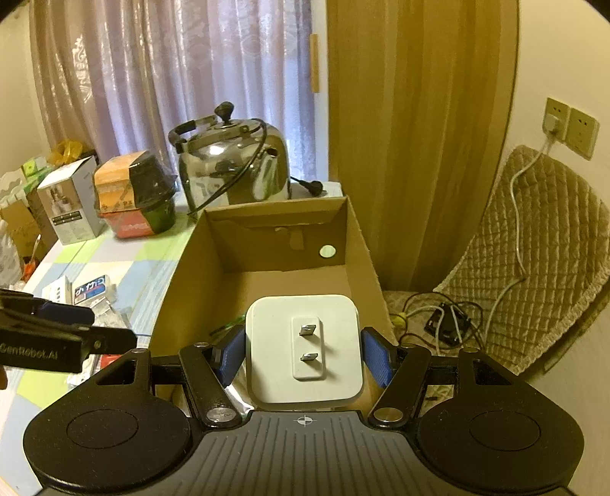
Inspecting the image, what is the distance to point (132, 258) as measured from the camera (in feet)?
1.713

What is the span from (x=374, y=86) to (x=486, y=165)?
398 mm

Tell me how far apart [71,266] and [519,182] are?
1066 mm

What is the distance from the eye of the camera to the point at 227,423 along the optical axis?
5.4 centimetres

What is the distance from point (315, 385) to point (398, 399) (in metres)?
0.055

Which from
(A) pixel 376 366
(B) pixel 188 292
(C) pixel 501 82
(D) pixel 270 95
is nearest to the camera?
(A) pixel 376 366

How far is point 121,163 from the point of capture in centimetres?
46.9

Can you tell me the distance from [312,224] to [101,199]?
450mm

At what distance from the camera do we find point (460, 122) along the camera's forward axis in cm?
58.4

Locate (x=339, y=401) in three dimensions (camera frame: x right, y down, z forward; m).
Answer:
(0.015, 0.058, 0.111)

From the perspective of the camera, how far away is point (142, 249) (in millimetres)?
542

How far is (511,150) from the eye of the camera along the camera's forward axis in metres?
0.577

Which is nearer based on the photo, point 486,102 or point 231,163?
point 231,163

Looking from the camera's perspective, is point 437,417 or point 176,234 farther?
point 176,234

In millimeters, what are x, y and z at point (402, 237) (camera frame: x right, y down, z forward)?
(300, -81, 835)

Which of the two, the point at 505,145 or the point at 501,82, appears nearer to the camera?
the point at 501,82

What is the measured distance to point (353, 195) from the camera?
73.9cm

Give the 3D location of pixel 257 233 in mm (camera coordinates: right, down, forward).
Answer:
(-70, -46, 421)

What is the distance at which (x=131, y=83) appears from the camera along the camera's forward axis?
109.1 centimetres

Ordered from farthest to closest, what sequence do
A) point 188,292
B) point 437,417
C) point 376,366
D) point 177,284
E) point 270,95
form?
point 270,95, point 188,292, point 177,284, point 376,366, point 437,417

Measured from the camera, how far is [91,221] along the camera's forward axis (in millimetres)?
563

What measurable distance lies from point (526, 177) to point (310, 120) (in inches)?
44.60

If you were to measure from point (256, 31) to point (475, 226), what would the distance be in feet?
4.270
